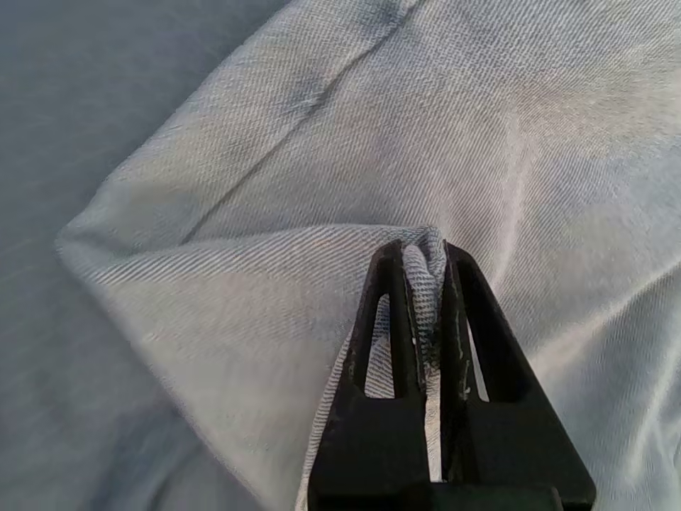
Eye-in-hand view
What distance is point [543, 354] from the camera at? Approx. 17.5 cm
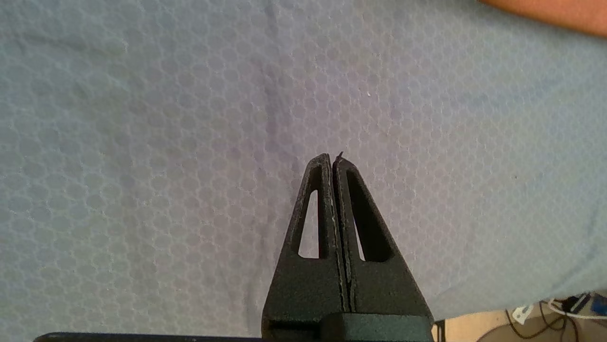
What distance is the bed cover seen at [142, 142] from the camera at? Approx. 15.6 cm
